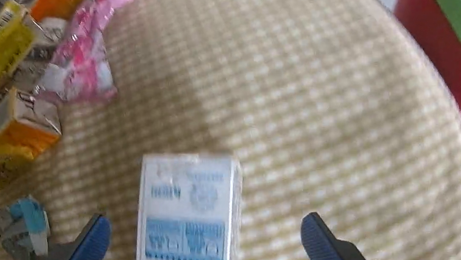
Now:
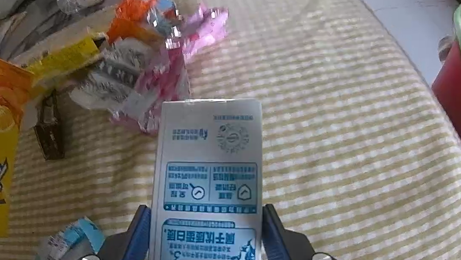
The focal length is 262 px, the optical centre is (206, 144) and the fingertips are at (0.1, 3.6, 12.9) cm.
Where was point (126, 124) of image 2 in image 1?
[47, 98]
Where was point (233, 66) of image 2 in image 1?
[149, 17]
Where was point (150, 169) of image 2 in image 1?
[77, 137]
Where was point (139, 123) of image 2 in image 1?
[59, 94]
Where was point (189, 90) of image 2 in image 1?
[105, 50]
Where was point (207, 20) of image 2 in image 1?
out of view
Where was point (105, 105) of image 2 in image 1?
[31, 87]
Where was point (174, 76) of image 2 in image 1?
[90, 41]
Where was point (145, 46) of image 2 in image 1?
[64, 21]
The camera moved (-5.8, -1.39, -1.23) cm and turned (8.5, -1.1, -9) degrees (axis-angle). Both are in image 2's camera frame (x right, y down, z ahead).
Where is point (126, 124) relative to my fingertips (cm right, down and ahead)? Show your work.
Same point in image 1: (47, 98)
Lens distortion: too large to triangulate
Depth: about 20.5 cm
Right of the camera: about -6.5 cm
Down from the camera: about -1.6 cm
Offset = (right, down, depth) - fingertips = (-6.5, -1.6, 20.5) - (0.1, 3.6, 12.9) = (-6.6, -5.2, 7.6) cm
Would closing now pinch that exact spot? no
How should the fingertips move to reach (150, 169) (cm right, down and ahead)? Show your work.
Same point in image 1: (77, 137)
Lens distortion: too large to triangulate
Depth: about 21.9 cm
Right of the camera = (x - centre x) * depth / focal length = (150 - 206) * 21.9 / 262 = -4.7 cm
Down from the camera = (y - centre y) * depth / focal length = (169 - 144) * 21.9 / 262 = 2.1 cm
Offset = (right, down, depth) - fingertips = (-4.7, 2.1, 21.9) - (0.1, 3.6, 12.9) = (-4.8, -1.5, 9.0) cm
Would closing now pinch that exact spot? no
